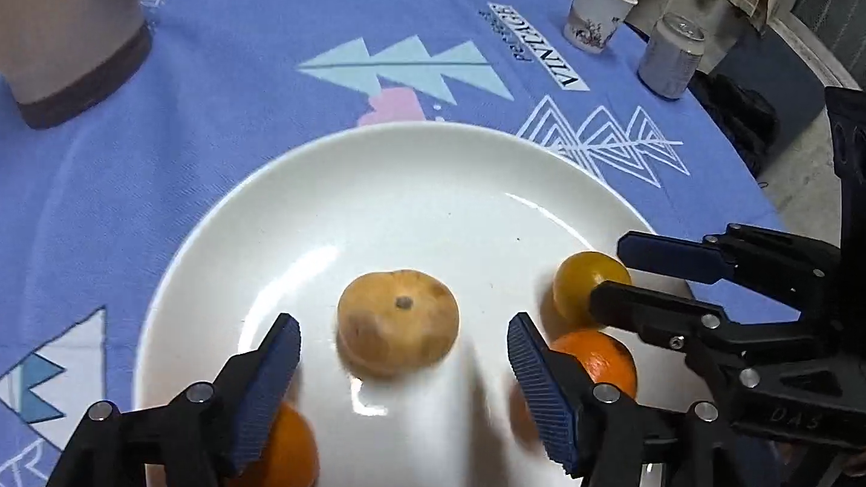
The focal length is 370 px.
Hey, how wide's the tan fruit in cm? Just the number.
4.4
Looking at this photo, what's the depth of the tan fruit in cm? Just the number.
12.2
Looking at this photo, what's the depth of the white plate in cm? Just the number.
18.2
